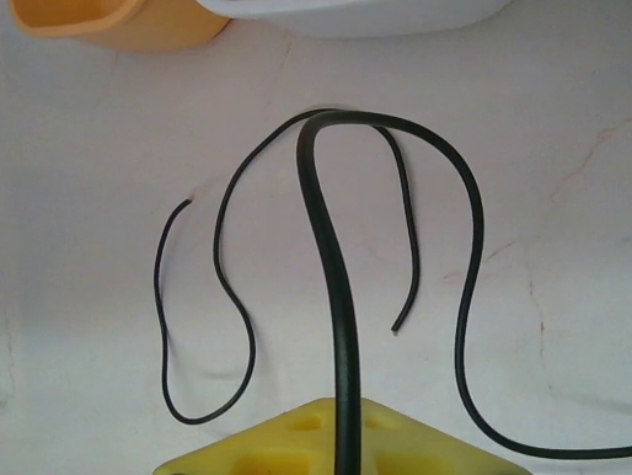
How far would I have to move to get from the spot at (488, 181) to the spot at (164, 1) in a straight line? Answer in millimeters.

roughly 179 mm

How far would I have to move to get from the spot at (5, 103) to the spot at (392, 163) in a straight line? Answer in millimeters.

roughly 411 mm

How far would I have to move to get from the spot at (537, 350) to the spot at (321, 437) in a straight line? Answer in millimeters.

roughly 141 mm

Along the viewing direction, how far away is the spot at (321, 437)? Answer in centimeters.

7.4 cm from the camera.

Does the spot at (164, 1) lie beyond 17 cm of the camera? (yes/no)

yes

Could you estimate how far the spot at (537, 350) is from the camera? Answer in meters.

That's 0.185 m.

